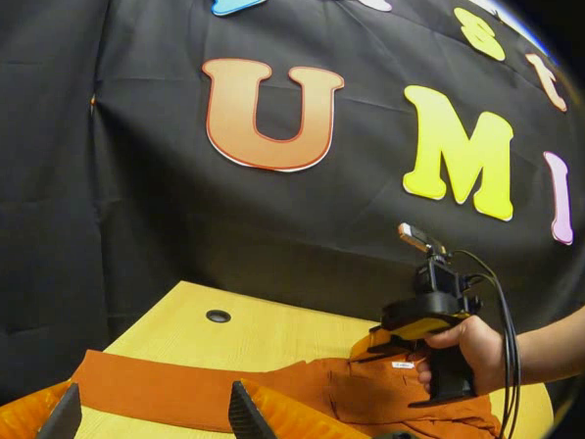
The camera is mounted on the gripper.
[INFO] estimated depth of the surface at (20, 60): 43.0 cm
[INFO] the surface at (315, 221) range from camera: 65.0 cm
[INFO] distance from camera to the surface at (307, 78): 61.0 cm
[INFO] sensor-to-surface at (80, 309) distance: 60.4 cm
[INFO] the surface at (273, 377) camera distance: 42.8 cm
